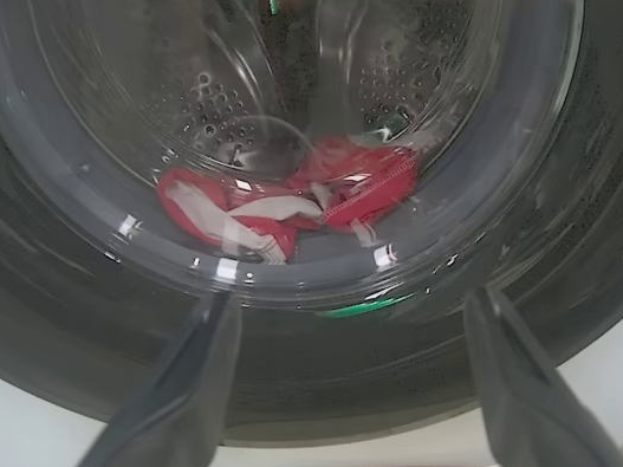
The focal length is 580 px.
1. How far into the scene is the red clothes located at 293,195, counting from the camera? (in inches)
16.5 inches.
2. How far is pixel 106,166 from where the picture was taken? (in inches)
15.3 inches.
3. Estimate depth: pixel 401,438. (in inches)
17.3 inches.
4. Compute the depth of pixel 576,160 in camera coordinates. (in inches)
11.8 inches.
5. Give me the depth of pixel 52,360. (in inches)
13.0 inches.
